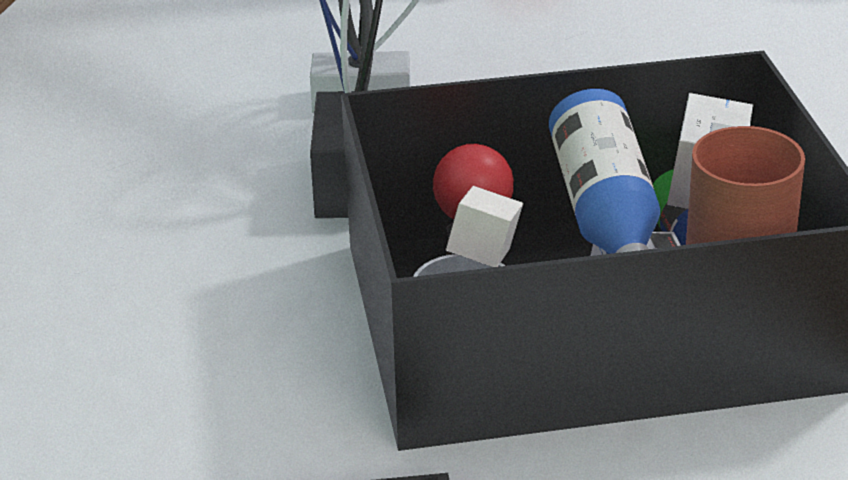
<question>Check if point <810, 40> is closer to camera than the mug at <743, 202>.
A) No
B) Yes</question>
<answer>A</answer>
<question>Find the depth of point <536, 398>.
A) 260 centimeters
B) 39 centimeters
C) 73 centimeters
D) 137 centimeters</question>
<answer>D</answer>
<question>checking depth order, point <836, 136> or point <715, 288> nearer the camera?
A) point <715, 288>
B) point <836, 136></question>
<answer>A</answer>
<question>Say which is nearer to the lens: point <245, 171> or the cube at <484, 226>.
A) the cube at <484, 226>
B) point <245, 171></question>
<answer>A</answer>
<question>What depth would a depth sensor at the camera report for the bottle at <604, 171>?
A) 31 centimeters
B) 141 centimeters
C) 66 centimeters</question>
<answer>B</answer>
<question>If you measured straight from the cube at <484, 226> to the mug at <743, 202> with a ruler, what would you get?
A) 6 centimeters
B) 11 centimeters
C) 21 centimeters</question>
<answer>C</answer>
